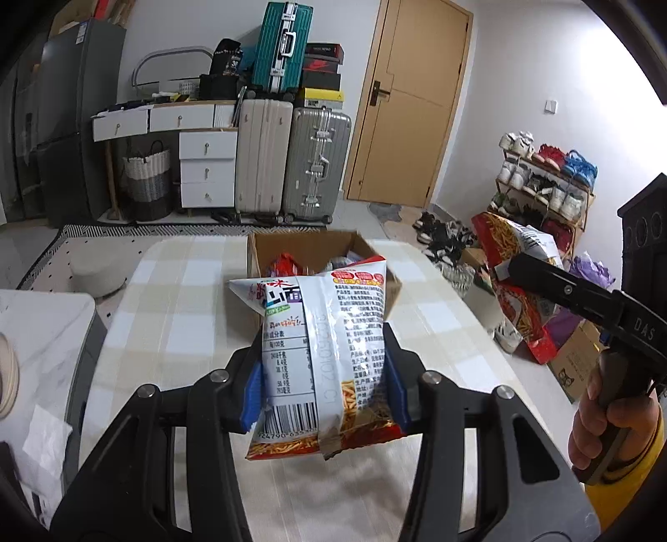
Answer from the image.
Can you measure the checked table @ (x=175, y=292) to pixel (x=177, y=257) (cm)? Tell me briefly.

~11.6 centimetres

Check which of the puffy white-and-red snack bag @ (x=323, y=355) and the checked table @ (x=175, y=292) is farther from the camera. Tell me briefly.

The checked table is further.

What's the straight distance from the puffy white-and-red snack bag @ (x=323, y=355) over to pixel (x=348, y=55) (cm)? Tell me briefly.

It comes to 261.1 centimetres.

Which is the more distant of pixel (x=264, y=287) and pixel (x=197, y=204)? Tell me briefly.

Pixel (x=197, y=204) is farther.

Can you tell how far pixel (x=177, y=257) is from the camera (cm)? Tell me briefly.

About 47.8 centimetres from the camera.

